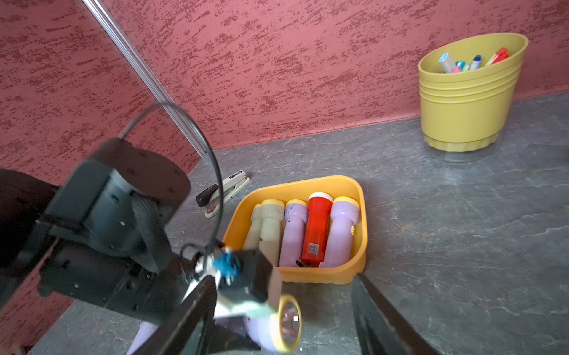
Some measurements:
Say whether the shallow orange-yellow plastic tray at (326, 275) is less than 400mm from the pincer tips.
yes
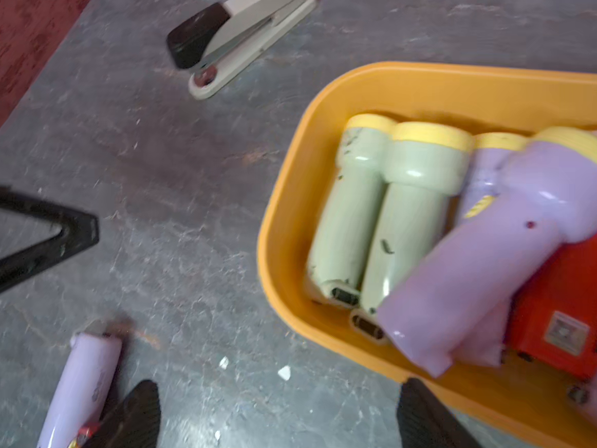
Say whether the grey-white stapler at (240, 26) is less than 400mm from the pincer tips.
yes
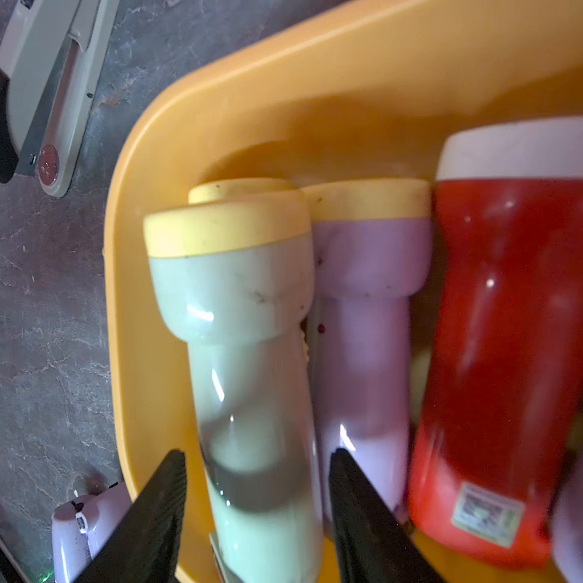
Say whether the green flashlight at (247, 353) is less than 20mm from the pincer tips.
no
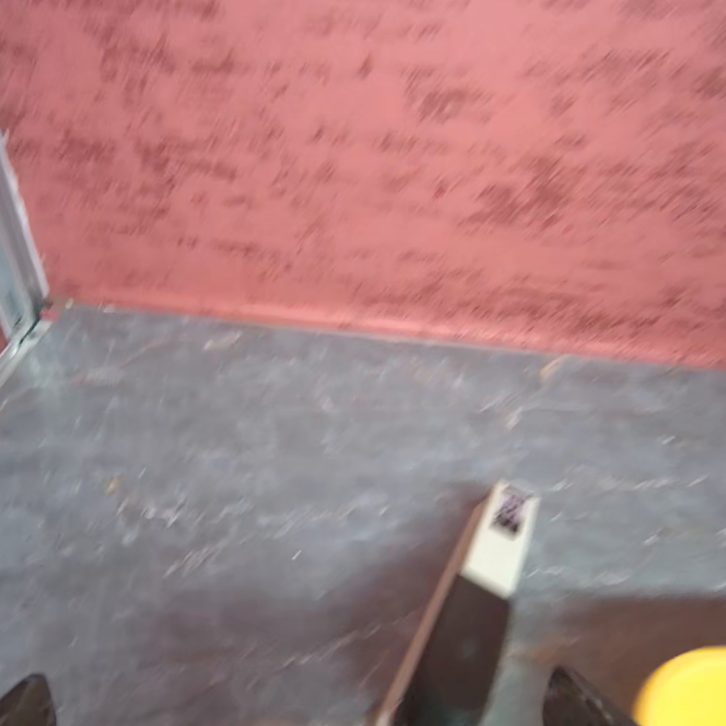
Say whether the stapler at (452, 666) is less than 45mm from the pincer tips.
no
